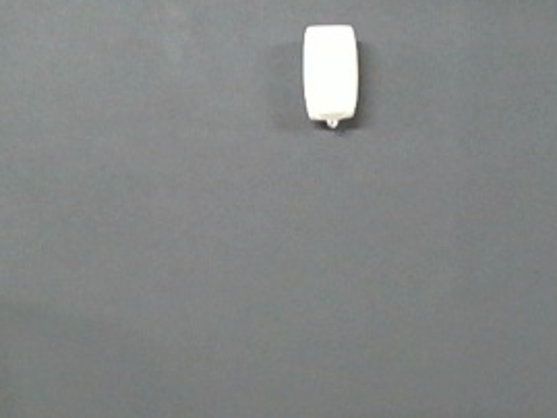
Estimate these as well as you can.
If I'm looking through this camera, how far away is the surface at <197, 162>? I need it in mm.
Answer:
617 millimetres
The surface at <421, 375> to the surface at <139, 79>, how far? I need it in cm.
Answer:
30.7 centimetres
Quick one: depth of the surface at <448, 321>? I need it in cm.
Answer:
60.4 centimetres
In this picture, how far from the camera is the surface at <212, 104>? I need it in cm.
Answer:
61.5 centimetres
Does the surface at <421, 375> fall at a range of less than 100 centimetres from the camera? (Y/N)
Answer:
Y
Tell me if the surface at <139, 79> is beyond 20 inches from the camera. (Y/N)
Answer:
Y
